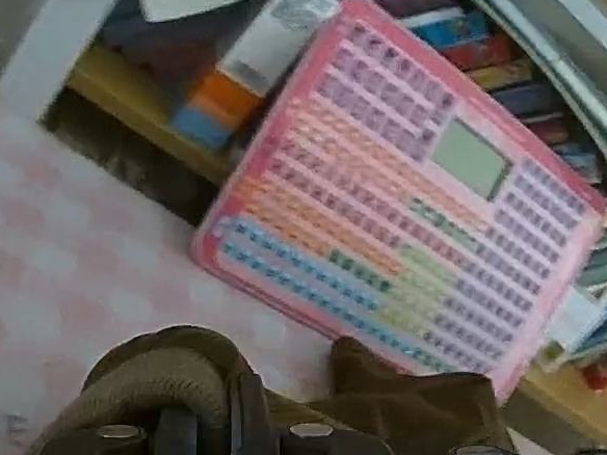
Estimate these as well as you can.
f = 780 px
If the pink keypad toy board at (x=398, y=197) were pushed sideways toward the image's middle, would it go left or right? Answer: left
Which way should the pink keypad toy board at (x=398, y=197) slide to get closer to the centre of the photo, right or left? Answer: left
